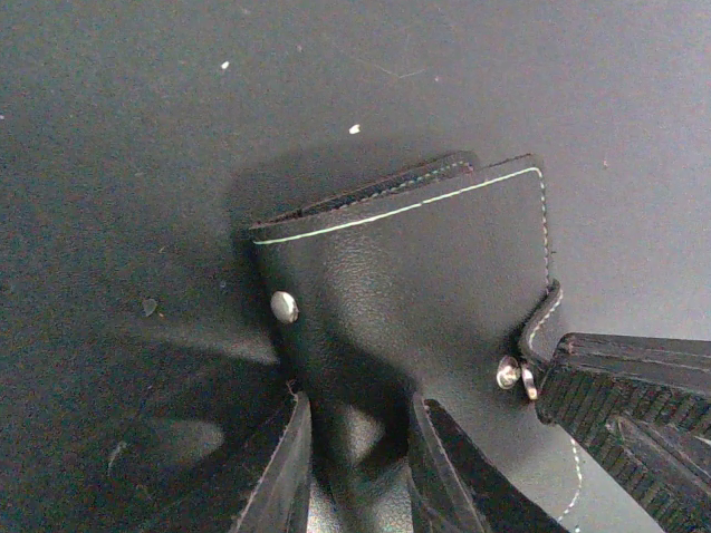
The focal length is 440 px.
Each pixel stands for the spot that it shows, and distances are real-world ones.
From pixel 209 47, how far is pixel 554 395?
0.10 metres

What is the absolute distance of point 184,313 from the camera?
8.3cm

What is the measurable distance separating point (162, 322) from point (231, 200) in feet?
0.09

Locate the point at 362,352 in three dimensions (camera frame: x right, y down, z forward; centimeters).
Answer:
(0.1, 1.7, 8.6)

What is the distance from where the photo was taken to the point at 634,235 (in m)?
0.18

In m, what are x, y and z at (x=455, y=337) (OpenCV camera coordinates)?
(0.022, 0.016, 0.097)

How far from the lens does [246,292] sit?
9.0 centimetres

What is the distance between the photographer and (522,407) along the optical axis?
111 mm

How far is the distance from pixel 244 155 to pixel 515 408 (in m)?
0.09

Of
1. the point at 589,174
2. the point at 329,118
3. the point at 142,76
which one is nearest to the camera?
the point at 142,76

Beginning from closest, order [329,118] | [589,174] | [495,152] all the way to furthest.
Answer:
[329,118] < [495,152] < [589,174]

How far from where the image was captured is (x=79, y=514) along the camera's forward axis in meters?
0.07

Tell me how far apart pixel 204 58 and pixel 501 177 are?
6.9 centimetres

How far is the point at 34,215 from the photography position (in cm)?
7.0

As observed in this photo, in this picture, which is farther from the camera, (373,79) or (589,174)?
(589,174)

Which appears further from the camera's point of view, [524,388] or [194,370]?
[524,388]

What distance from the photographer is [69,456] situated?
74 millimetres

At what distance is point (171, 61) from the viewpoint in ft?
0.27

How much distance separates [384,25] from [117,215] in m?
0.08

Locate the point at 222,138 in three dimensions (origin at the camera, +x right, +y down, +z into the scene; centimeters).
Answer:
(-2.6, -2.5, 8.6)

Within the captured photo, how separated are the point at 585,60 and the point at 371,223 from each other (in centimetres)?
12.8

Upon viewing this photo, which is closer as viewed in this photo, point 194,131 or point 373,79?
point 194,131

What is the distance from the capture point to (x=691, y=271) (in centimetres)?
21.7
